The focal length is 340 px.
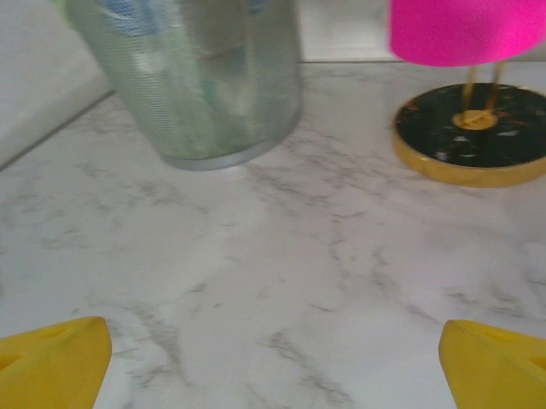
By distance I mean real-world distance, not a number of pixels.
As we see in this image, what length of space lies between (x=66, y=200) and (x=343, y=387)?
396mm

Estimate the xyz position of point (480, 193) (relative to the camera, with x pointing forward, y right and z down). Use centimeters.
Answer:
(28.8, 18.0, -1.2)

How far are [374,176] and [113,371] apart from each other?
28.1cm

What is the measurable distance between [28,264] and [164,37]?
275mm

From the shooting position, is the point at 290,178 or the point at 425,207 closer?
the point at 425,207

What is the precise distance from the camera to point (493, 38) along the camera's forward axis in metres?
0.157

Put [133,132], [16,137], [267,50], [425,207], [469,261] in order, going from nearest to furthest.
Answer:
[469,261] < [425,207] < [267,50] < [133,132] < [16,137]

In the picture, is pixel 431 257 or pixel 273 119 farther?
pixel 273 119

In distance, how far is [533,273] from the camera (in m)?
0.229

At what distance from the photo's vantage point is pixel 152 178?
1.375ft

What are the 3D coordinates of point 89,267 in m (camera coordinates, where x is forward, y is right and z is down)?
(0.330, -0.182, 0.060)

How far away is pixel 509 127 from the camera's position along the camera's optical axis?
12.17 inches

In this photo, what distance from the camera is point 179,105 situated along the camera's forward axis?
1.122 ft

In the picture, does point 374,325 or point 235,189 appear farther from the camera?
point 235,189

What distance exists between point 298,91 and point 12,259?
1.251 feet

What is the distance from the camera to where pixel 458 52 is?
0.167 m

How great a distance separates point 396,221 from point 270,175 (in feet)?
0.473

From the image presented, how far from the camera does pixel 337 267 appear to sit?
268mm

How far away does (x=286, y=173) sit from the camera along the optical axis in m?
0.367

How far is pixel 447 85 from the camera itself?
0.381 meters

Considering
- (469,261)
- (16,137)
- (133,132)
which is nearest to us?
(469,261)

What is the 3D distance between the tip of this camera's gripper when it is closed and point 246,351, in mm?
158

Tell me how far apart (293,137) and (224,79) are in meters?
0.119

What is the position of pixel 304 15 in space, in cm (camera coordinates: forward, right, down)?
(51.8, 4.9, -29.8)

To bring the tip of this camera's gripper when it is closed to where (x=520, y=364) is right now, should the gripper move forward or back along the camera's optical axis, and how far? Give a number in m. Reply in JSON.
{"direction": "back", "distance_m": 0.028}

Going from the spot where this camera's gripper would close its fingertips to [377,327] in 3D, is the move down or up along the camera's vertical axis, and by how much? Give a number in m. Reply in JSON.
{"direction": "down", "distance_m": 0.046}

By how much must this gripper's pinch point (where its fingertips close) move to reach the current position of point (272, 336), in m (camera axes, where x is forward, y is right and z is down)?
(0.146, -0.001, 0.057)
